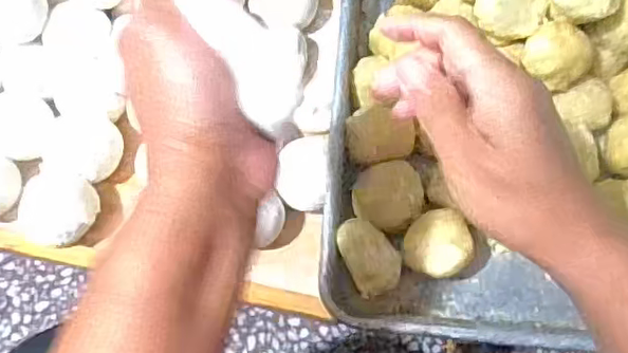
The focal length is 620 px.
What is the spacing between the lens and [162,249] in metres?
0.25

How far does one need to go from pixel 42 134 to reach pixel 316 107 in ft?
0.71

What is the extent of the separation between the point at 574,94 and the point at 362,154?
0.17 meters

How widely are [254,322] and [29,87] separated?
35.3 centimetres

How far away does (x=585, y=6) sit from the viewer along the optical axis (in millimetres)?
460

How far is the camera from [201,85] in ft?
0.83

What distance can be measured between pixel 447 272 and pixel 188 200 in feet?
0.80

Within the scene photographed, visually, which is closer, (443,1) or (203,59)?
(203,59)

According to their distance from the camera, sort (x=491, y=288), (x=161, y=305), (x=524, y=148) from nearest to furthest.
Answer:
(x=161, y=305)
(x=524, y=148)
(x=491, y=288)

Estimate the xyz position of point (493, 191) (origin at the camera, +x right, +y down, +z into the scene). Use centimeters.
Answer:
(8.0, 0.7, 28.0)

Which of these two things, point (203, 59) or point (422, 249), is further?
point (422, 249)

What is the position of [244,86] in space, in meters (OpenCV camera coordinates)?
(-0.029, -0.038, 0.262)

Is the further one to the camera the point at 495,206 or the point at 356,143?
the point at 356,143

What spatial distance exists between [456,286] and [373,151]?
11.7 centimetres

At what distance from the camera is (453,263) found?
441 millimetres

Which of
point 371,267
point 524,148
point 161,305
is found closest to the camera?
point 161,305

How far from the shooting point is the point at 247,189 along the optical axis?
10.59 inches

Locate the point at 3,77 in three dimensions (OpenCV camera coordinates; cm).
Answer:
(-24.6, -7.8, 49.4)

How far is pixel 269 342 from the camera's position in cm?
69.5

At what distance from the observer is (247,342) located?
0.70 m

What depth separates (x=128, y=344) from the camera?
0.24 meters

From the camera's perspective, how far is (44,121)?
49.0 centimetres

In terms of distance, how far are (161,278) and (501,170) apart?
0.15m
